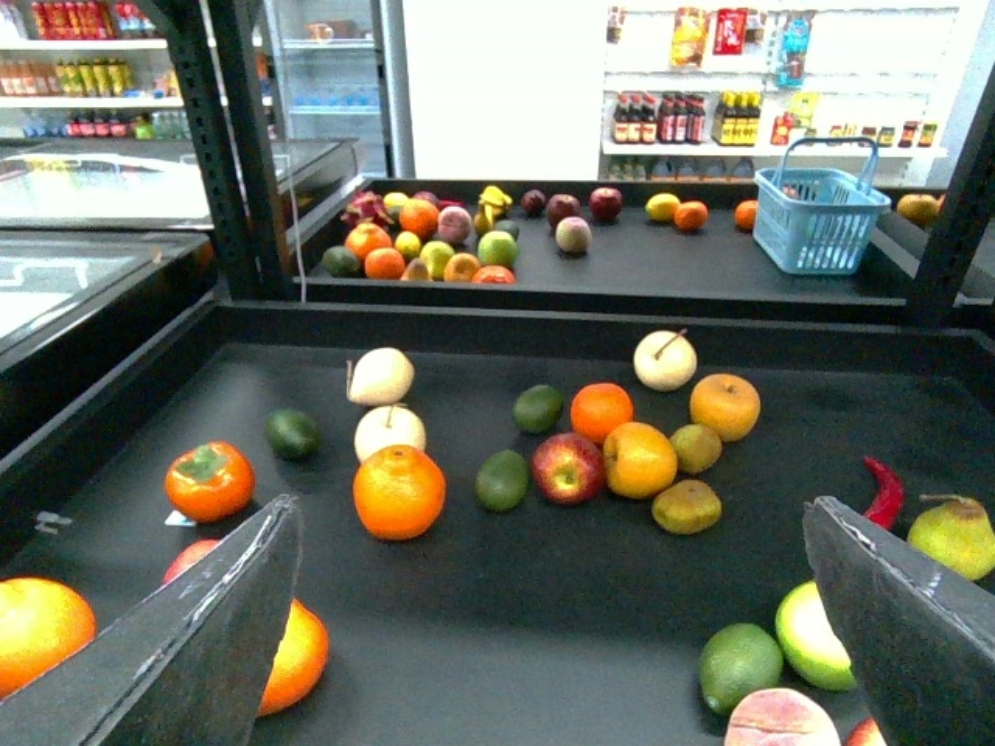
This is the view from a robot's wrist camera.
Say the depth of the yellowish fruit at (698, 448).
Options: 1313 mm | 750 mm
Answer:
750 mm
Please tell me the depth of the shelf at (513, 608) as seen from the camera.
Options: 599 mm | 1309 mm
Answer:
599 mm
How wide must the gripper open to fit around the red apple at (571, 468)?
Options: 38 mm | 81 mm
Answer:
81 mm
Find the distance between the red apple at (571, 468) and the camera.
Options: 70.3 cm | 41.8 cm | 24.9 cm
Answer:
70.3 cm
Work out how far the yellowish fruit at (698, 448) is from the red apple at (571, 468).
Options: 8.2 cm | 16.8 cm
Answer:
16.8 cm
